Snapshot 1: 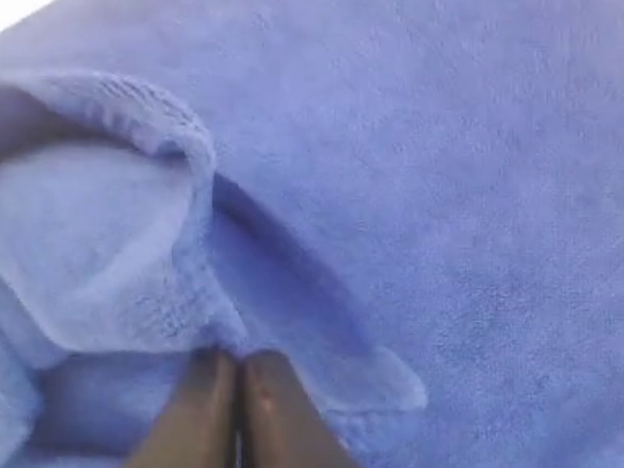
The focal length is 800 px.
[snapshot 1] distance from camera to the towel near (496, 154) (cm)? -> 23.0 cm
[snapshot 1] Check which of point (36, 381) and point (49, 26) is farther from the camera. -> point (49, 26)
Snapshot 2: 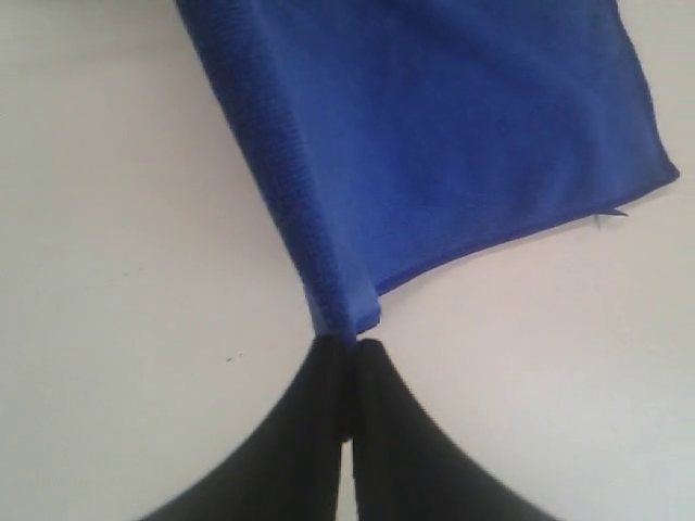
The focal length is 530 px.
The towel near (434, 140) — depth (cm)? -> 28.2 cm
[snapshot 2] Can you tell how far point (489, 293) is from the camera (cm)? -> 29.3 cm
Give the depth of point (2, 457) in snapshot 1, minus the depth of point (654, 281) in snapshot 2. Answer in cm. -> -13.7 cm
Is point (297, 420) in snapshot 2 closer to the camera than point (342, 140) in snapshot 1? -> yes
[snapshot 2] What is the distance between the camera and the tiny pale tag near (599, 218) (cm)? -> 32.0 cm
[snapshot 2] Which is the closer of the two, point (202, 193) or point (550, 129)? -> point (202, 193)
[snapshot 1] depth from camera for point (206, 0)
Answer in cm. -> 23.6 cm
